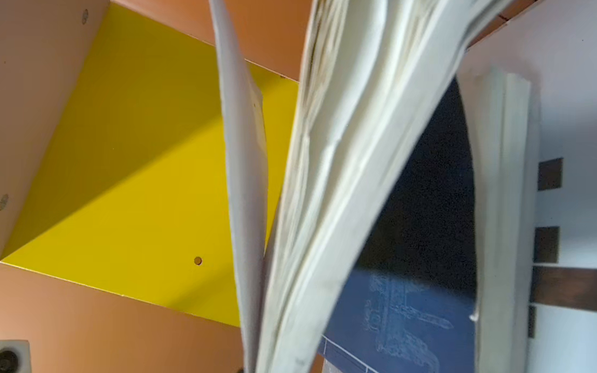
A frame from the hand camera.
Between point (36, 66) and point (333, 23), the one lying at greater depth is point (36, 66).
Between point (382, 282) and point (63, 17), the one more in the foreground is point (382, 282).
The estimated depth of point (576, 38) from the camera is 0.148 metres.
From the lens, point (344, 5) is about 0.078 metres away.
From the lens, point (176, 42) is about 0.289 metres away.
